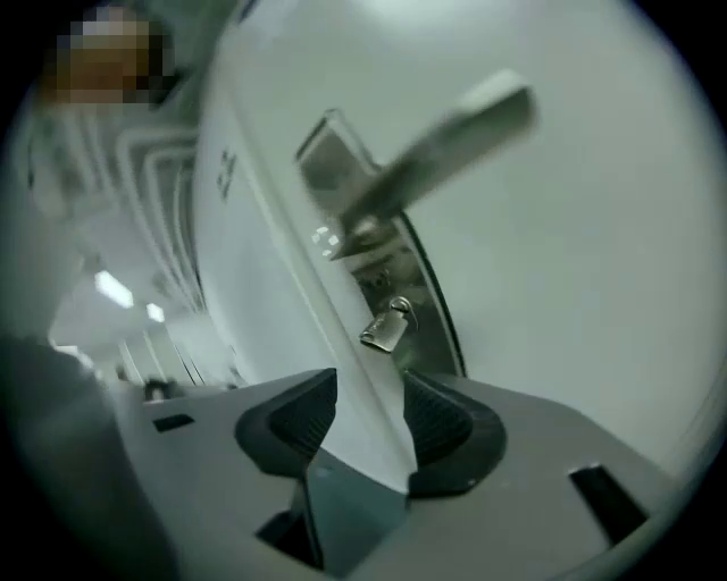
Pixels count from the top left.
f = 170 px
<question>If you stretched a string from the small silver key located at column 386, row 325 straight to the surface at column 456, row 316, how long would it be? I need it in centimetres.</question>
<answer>approx. 6.5cm</answer>
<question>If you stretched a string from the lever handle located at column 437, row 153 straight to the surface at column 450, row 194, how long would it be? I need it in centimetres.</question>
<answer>approx. 3.6cm</answer>
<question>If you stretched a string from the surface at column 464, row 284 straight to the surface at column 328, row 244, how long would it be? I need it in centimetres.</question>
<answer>approx. 14.7cm</answer>
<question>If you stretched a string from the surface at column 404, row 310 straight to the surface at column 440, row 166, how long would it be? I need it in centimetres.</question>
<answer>approx. 13.1cm</answer>
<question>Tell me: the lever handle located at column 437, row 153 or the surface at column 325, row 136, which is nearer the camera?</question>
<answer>the lever handle located at column 437, row 153</answer>
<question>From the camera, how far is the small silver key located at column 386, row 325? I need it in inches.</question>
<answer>approx. 5.9in</answer>
